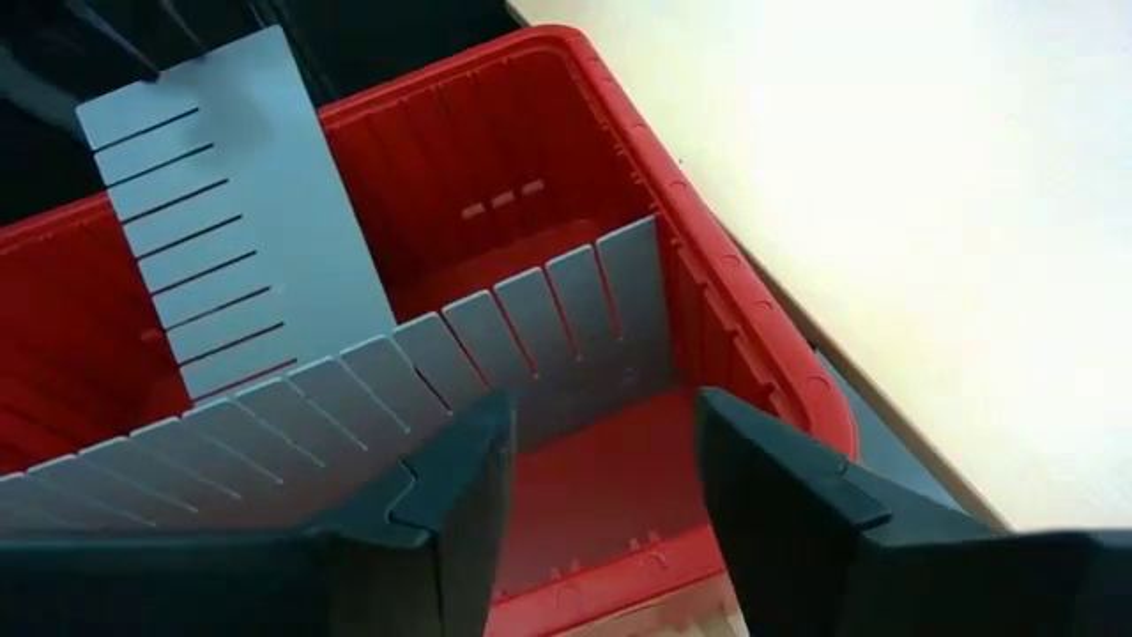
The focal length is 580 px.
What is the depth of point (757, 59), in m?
0.694
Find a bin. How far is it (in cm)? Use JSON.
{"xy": [501, 156], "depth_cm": 54.5}
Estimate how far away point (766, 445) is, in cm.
7.9
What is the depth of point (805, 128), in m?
0.600
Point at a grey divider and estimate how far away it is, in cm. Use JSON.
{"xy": [427, 342], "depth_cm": 34.0}
